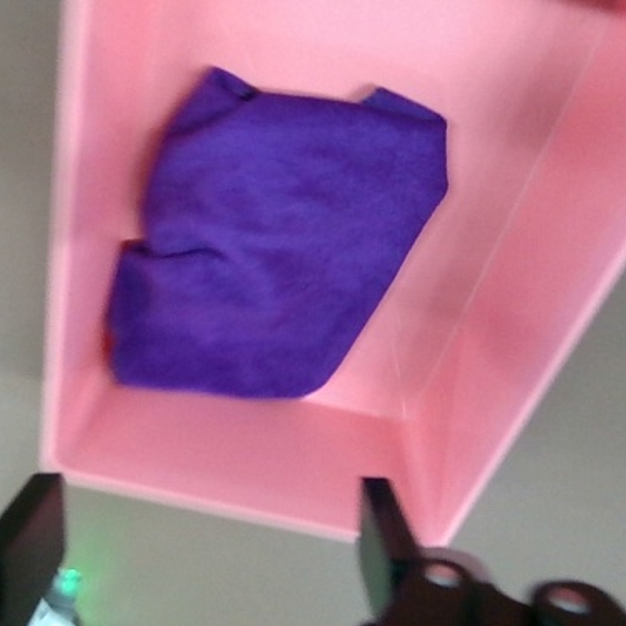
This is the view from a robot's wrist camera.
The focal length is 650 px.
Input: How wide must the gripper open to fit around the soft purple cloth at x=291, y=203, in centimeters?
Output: 15.6 cm
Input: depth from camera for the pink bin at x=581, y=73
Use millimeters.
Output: 327 mm
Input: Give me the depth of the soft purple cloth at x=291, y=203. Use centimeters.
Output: 35.7 cm
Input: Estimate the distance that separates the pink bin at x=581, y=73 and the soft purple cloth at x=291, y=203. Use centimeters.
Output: 16.4 cm
